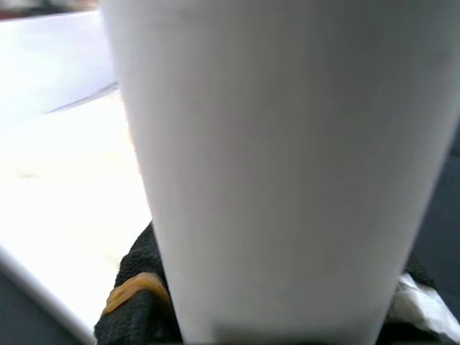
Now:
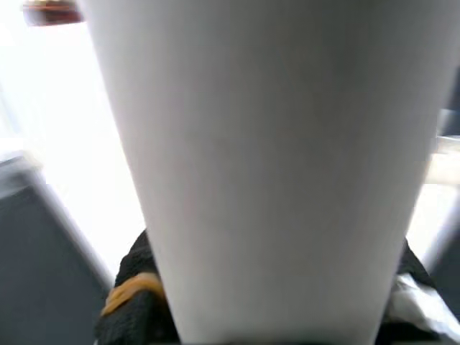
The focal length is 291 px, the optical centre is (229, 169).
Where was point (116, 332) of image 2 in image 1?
on the gripper
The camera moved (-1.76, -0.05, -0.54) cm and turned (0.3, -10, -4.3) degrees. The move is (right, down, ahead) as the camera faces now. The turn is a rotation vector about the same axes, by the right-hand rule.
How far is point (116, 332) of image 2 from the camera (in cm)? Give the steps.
In image 1: it moves with the camera, so can't triangulate
Depth: about 6.3 cm
